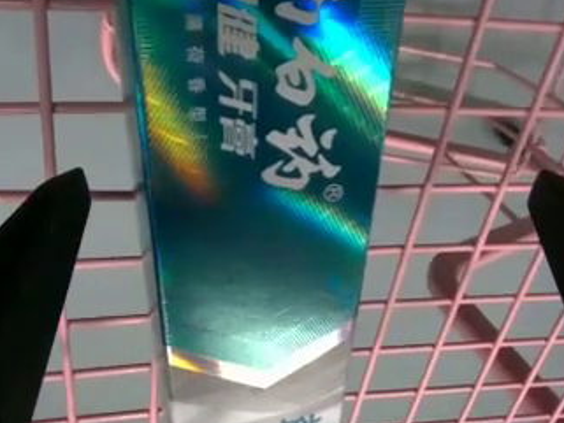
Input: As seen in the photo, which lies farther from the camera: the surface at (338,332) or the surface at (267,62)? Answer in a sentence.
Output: Checking the surface at (338,332) against the surface at (267,62), the farther from the camera turns out to be the surface at (338,332).
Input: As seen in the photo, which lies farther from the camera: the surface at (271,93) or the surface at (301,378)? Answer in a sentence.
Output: Checking the surface at (271,93) against the surface at (301,378), the farther from the camera turns out to be the surface at (301,378).
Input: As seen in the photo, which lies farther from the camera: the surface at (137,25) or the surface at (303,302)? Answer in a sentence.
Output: Checking the surface at (137,25) against the surface at (303,302), the farther from the camera turns out to be the surface at (303,302).
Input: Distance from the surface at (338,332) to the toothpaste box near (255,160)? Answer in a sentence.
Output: Between the toothpaste box near (255,160) and the surface at (338,332), the distance is 44 mm.
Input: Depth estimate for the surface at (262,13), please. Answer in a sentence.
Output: In this image, the depth of the surface at (262,13) is roughly 78 mm.
